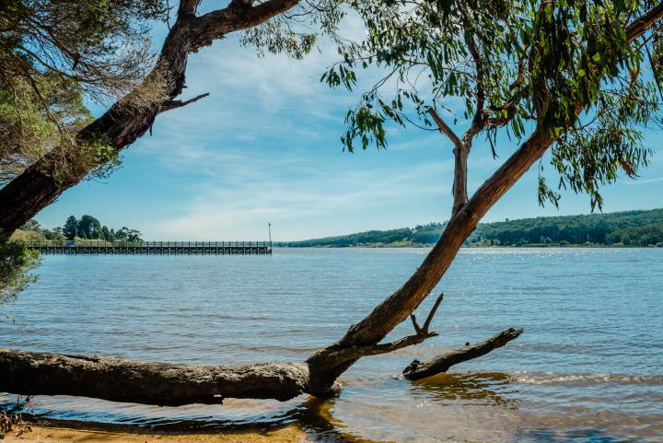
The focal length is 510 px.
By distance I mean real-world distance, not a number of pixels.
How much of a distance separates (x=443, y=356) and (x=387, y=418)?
1.67 meters

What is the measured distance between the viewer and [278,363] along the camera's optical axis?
266 inches

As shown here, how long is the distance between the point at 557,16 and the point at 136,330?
15002 millimetres

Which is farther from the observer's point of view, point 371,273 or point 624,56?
point 371,273

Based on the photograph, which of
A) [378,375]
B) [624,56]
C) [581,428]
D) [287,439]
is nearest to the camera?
[624,56]

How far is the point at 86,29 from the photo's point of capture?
5559 millimetres

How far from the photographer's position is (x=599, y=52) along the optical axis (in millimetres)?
4922

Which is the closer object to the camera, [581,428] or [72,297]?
[581,428]

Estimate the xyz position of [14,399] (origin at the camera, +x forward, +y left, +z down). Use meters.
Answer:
(7.50, 4.63, 2.59)

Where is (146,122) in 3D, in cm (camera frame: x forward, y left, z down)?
(687, 247, -133)

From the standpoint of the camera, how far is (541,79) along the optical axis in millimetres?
4742

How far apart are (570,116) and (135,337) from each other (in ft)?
43.2

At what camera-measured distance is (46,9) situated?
218 inches

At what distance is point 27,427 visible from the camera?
226 inches

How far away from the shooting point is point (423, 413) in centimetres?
738

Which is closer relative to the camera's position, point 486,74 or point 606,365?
point 486,74

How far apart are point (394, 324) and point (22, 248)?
4.62 m

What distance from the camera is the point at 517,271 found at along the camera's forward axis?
58250 millimetres

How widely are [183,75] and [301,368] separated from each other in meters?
4.27

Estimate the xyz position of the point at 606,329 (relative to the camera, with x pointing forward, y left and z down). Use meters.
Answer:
(16.22, -8.67, 3.40)

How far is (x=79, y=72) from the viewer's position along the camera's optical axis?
605 cm

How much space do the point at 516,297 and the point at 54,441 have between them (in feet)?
83.8

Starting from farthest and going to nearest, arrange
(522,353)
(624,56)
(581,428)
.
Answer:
(522,353), (581,428), (624,56)
